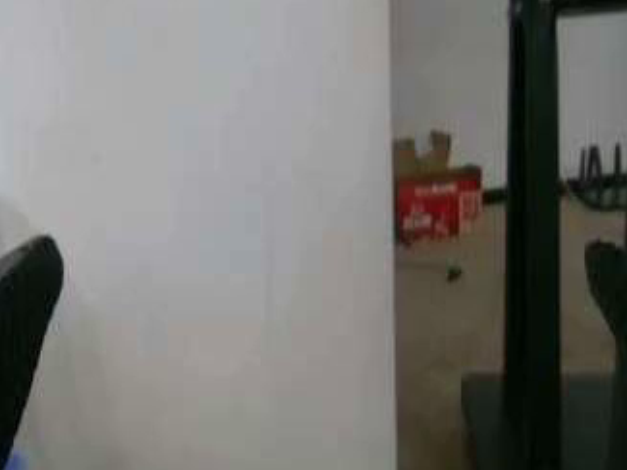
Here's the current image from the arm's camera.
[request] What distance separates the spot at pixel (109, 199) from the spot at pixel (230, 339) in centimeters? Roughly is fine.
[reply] About 14 centimeters.
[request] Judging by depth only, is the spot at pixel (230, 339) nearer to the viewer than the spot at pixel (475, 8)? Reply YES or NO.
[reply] YES.
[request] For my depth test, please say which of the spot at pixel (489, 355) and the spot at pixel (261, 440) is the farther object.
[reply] The spot at pixel (489, 355).
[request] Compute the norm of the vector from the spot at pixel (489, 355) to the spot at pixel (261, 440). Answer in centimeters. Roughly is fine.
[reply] About 100 centimeters.
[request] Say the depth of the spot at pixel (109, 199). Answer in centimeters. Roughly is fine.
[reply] About 52 centimeters.
